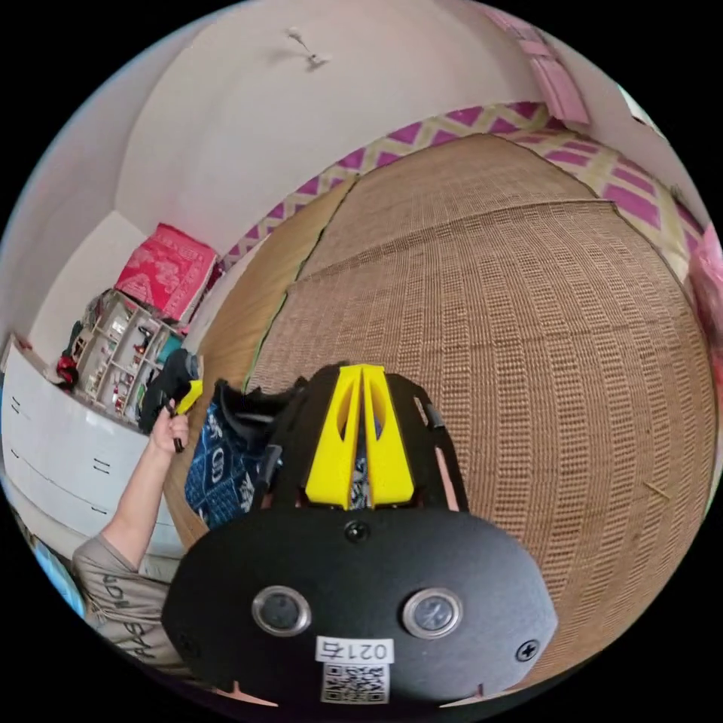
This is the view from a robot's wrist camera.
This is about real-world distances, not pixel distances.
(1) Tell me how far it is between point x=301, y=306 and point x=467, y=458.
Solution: 66.0 centimetres
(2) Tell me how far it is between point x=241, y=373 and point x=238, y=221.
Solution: 227.4 centimetres
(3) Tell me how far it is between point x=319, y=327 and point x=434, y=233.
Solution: 43.4 centimetres
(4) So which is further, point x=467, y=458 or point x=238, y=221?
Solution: Point x=238, y=221
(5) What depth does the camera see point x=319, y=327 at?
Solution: 58.7 centimetres
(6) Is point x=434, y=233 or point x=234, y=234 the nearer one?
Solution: Point x=434, y=233
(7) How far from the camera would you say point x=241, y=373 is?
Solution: 72.6 centimetres
